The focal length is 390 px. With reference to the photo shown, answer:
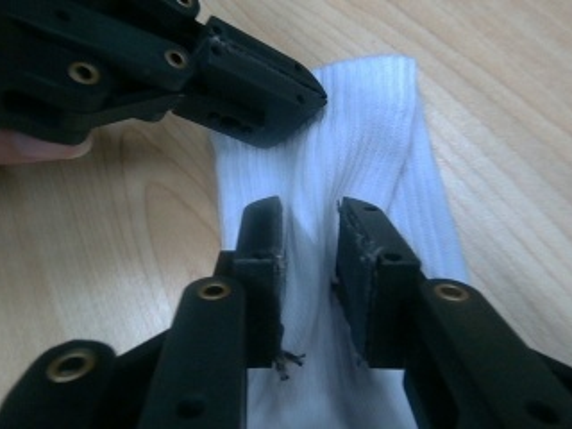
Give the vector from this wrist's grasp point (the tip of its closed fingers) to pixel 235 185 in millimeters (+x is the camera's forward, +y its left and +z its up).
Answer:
(6, 20, 15)

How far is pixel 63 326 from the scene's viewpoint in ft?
0.405

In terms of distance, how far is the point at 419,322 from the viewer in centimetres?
6.7

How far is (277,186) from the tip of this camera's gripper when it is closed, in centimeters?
1.6

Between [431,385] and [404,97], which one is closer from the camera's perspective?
[431,385]

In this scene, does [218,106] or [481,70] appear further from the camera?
[481,70]

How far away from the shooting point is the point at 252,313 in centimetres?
7.3

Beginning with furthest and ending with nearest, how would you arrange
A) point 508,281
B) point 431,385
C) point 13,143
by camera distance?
point 508,281
point 13,143
point 431,385

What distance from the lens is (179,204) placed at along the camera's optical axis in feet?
0.445

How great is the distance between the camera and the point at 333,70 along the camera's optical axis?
4.64 inches

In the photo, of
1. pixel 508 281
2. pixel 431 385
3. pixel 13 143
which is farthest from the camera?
pixel 508 281

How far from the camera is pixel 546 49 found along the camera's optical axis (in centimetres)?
14.2

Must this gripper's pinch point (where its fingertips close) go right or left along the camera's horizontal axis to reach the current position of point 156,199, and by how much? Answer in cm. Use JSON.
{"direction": "left", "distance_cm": 5.1}

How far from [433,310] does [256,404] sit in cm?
5.1

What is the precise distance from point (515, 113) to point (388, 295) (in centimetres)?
9.8

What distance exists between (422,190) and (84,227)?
114mm

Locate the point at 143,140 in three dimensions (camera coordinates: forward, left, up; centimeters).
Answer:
(14.8, 5.5, 2.9)

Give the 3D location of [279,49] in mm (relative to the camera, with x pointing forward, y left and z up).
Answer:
(157, 3, 67)

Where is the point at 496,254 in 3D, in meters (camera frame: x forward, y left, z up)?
(0.117, -0.062, -0.012)

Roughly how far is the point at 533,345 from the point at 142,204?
12.8 cm

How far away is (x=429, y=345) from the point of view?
0.062m

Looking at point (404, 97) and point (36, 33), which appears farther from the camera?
point (404, 97)

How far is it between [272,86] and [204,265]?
0.060m

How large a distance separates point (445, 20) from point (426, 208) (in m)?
0.089

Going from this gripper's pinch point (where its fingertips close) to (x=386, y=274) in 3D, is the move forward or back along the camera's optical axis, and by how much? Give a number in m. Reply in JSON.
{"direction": "back", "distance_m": 0.041}

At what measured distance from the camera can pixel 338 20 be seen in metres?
0.159

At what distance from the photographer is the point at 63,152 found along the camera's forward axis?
0.091 m
